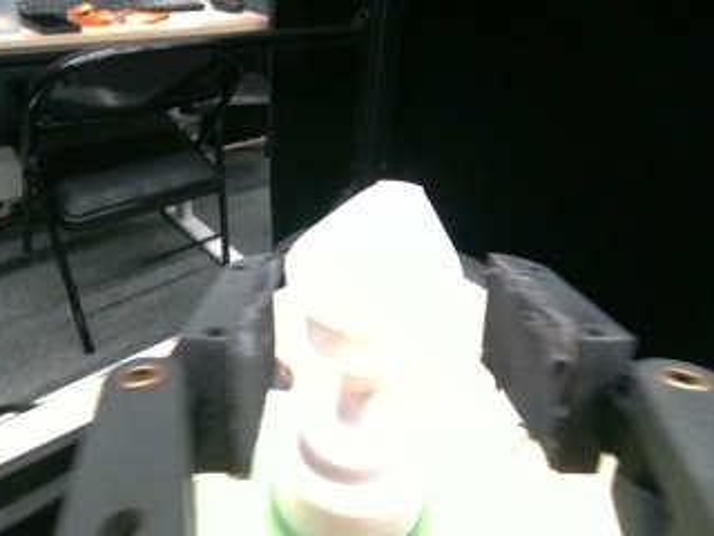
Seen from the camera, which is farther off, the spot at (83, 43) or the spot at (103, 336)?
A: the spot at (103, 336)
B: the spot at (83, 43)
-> A: the spot at (103, 336)
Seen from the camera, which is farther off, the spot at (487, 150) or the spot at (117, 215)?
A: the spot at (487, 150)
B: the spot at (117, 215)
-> A: the spot at (487, 150)
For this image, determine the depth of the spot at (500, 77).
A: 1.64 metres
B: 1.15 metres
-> B: 1.15 metres
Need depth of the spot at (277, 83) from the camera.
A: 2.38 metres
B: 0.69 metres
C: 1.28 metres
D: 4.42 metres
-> C: 1.28 metres
